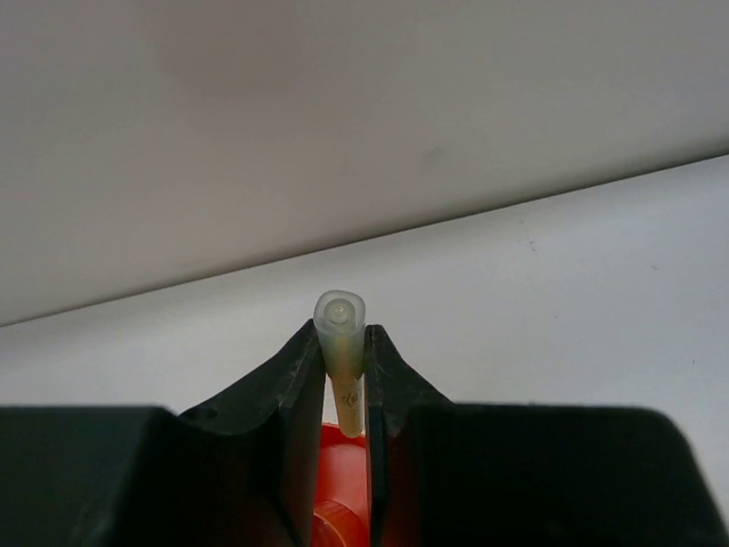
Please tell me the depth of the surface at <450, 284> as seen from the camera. I'd say 38.6 cm.
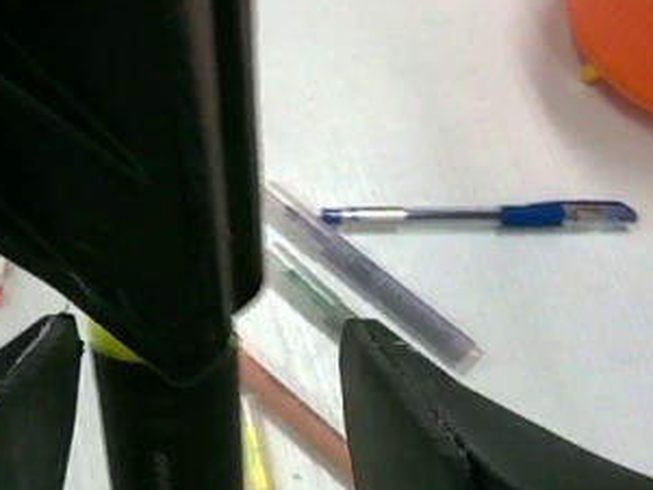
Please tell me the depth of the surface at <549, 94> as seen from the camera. I'd say 45.3 cm.
